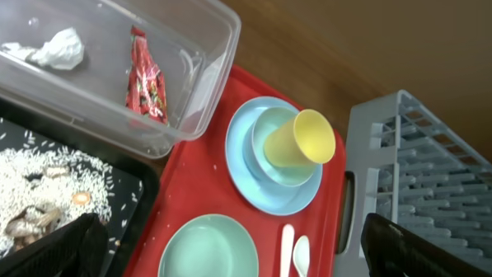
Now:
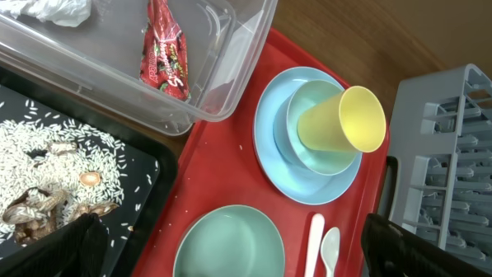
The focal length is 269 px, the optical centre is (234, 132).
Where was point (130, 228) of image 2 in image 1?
[117, 243]
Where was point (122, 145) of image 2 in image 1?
[109, 168]
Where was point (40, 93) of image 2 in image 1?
[39, 125]
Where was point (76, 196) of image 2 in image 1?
[68, 214]
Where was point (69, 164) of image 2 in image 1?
[62, 186]
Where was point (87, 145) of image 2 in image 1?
[79, 168]
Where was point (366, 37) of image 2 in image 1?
[318, 71]
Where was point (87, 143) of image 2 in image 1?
[79, 166]
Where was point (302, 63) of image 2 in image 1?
[263, 94]
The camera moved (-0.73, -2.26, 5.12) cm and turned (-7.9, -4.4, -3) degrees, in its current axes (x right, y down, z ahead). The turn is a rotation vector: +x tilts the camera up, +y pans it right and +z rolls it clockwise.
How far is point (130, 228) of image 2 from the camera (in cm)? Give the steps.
Match in image 1: (117, 243)
Lens distortion: small
Corrected for the turn = (117, 243) rotated by (7.9, 4.4, 3) degrees = (141, 194)
Disparity in y = 194 − 228 = -34 px
Pixels from centre = 194 − 132 = 62 px
Depth = (focal length × move down − pixels from centre × move ahead) ÷ disparity = (269 × (-2.26) − 62 × 5.12) ÷ (-34) = (-607.94 − 317.44) ÷ (-34) = -925.38 ÷ (-34) = 27.2 cm
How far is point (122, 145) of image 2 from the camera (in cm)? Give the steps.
Match in image 1: (109, 168)
Lens distortion: small
Corrected for the turn = (109, 168) rotated by (7.9, 4.4, 3) degrees = (133, 124)
Disparity in y = 124 − 145 = -21 px
Pixels from centre = 124 − 132 = -8 px
Depth = (focal length × move down − pixels from centre × move ahead) ÷ disparity = (269 × (-2.26) − (-8) × 5.12) ÷ (-21) = (-607.94 − (-40.96)) ÷ (-21) = -566.98 ÷ (-21) = 27.0 cm
